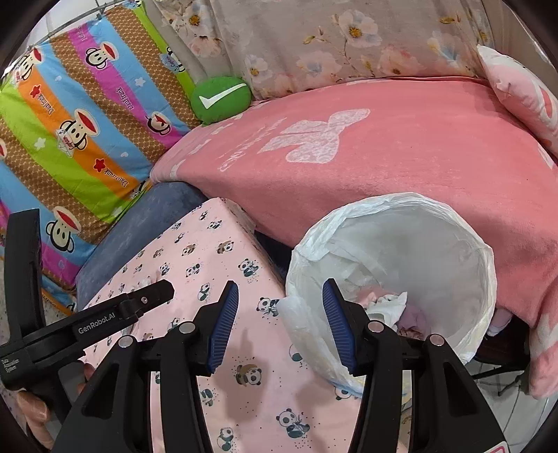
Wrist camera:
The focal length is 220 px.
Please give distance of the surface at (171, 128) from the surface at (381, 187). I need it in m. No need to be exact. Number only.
1.12

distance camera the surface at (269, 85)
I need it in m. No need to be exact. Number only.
0.93

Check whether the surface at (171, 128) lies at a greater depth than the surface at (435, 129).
yes

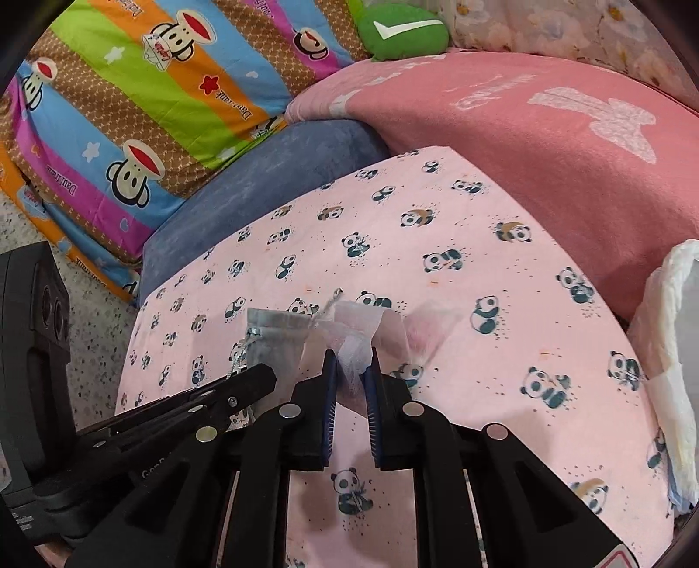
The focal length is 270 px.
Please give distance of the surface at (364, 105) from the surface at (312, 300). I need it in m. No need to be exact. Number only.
0.49

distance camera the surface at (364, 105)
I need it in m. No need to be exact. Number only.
0.49

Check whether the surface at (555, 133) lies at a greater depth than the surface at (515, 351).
yes

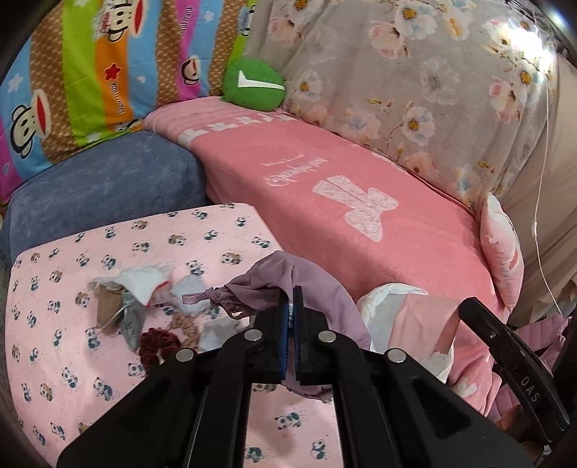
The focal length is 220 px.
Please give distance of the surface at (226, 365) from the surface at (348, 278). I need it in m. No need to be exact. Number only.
0.47

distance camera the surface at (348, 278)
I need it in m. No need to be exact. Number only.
0.51

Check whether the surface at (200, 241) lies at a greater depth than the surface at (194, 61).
no

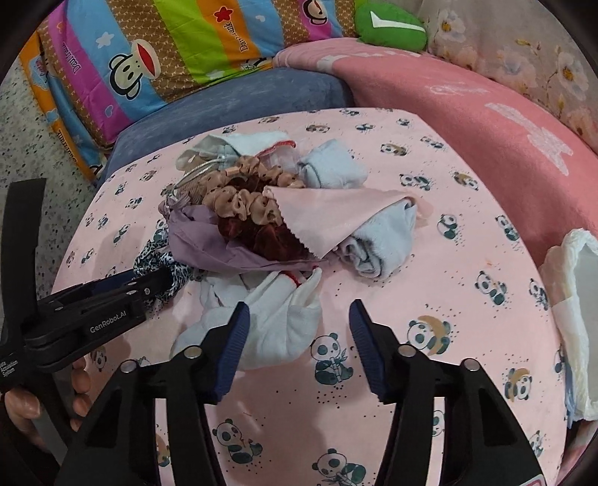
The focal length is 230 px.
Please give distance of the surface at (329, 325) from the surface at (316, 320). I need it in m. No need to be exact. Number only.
0.04

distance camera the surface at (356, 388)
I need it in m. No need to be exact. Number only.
0.12

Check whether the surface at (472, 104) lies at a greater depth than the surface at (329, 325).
yes

